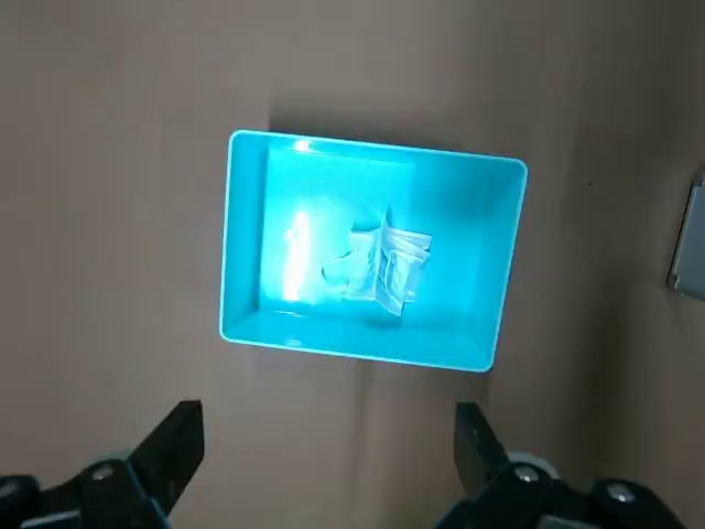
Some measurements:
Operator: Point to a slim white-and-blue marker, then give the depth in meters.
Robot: Slim white-and-blue marker not found
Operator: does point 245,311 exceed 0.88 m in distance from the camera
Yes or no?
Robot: No
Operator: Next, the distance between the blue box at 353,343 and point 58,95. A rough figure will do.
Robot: Approx. 0.51 m
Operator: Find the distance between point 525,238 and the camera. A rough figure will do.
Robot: Approx. 0.56 m
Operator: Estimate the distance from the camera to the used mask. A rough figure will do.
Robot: Approx. 0.57 m
